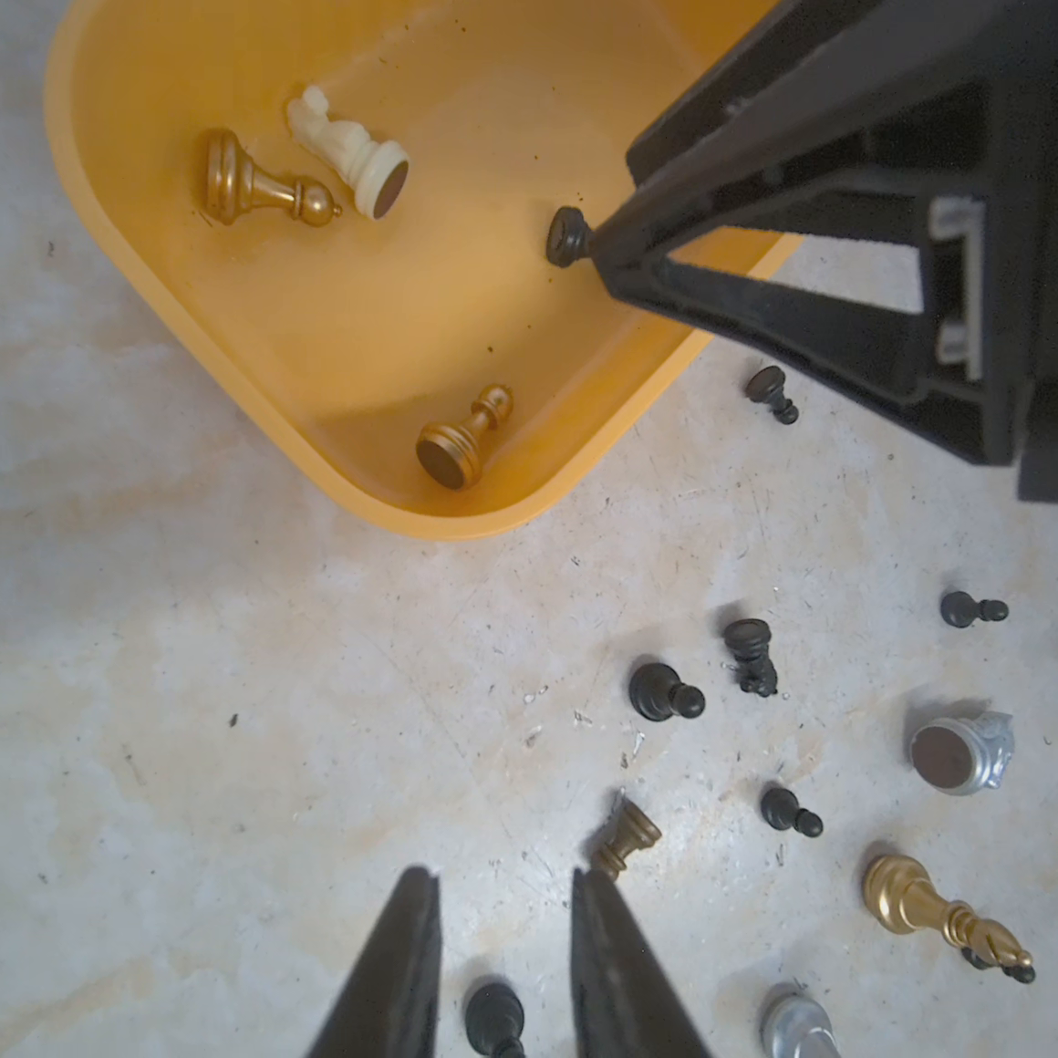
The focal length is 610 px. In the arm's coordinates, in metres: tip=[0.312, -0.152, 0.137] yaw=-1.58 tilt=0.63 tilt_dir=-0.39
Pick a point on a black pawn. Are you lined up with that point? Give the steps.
Black pawn: at (664, 699)
Where the gripper would land, going straight down: (388, 724)
Offset right in the image: about 0.099 m
Offset up in the image: about 0.006 m
Image right, in the arm's axes = (cos(yaw), sin(yaw)) = (cos(-1.58), sin(-1.58)) = (-0.009, -1.000)
Image up, in the arm's axes = (-sin(yaw), cos(yaw)) = (1.000, -0.009)
Move = offset right * image right + offset up * image up = 0.099 * (-0.009, -1.000) + 0.006 * (1.000, -0.009) = (0.005, -0.099) m
Target = tip + move = (0.312, -0.152) + (0.005, -0.099) = (0.317, -0.251) m
Length of the move = sqrt(0.005^2 + (-0.099)^2) = 0.099 m
Lined up (within 0.02 m)? 0.099 >= 0.02, so no
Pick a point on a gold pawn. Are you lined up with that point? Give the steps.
Gold pawn: at (239, 185)
Where the gripper would land, going straight down: (388, 724)
Offset right in the image: about -0.053 m
Offset up in the image: about 0.164 m
Image right, in the arm's axes = (cos(yaw), sin(yaw)) = (cos(-1.58), sin(-1.58)) = (-0.009, -1.000)
Image up, in the arm's axes = (-sin(yaw), cos(yaw)) = (1.000, -0.009)
Move = offset right * image right + offset up * image up = -0.053 * (-0.009, -1.000) + 0.164 * (1.000, -0.009) = (0.164, 0.052) m
Target = tip + move = (0.312, -0.152) + (0.164, 0.052) = (0.476, -0.100) m
Length of the move = sqrt(0.164^2 + 0.052^2) = 0.172 m
Lined up (within 0.02 m)? 0.172 >= 0.02, so no
